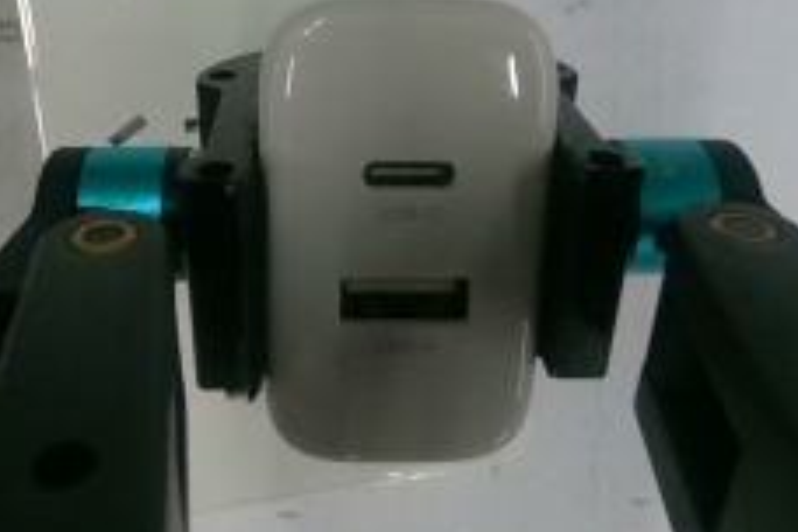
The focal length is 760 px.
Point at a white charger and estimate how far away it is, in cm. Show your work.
Position in the image: (407, 96)
Endpoints: (267, 229), (544, 229)
Size in pixels = 544 − 267 = 277 px
True size ≈ 3.3 cm
Distance from the camera = focal length × true size / size in pixels = 760 × 3.3 / 277 = 9.1 cm
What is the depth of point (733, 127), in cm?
18.0
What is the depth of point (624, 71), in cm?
17.7
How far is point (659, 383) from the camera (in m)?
0.08
